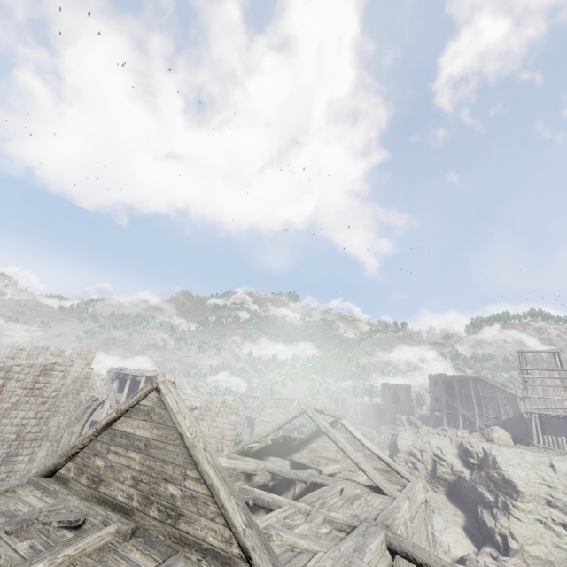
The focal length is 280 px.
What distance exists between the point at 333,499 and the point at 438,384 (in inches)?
1817

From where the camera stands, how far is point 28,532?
6141 millimetres

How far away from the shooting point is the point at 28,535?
6.02 metres

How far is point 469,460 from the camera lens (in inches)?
827

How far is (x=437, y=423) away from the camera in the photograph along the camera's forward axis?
47375mm

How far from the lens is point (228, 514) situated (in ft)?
17.4

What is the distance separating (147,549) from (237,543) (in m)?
2.15

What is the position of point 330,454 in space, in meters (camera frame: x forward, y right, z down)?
(17.61, 2.89, 10.59)

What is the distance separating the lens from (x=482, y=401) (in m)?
44.1

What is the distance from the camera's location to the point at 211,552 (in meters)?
5.24

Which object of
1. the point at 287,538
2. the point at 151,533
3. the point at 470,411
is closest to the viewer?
the point at 151,533

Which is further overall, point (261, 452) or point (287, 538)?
point (261, 452)

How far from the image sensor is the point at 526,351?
27.2 meters

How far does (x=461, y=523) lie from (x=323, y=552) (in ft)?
64.8

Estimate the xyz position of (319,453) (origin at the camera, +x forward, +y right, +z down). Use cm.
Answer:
(1792, 227, 1073)

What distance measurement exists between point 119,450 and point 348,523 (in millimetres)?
6676

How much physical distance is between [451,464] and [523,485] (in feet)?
15.8

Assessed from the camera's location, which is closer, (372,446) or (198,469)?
(198,469)

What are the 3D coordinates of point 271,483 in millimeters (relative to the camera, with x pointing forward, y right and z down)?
(18672, -788, 13158)

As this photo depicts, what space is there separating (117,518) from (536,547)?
72.7ft

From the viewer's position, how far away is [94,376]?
73.2 feet

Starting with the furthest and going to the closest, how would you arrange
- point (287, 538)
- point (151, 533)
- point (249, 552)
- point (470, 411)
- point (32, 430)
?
point (470, 411), point (32, 430), point (287, 538), point (151, 533), point (249, 552)

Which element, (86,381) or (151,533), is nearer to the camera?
(151,533)
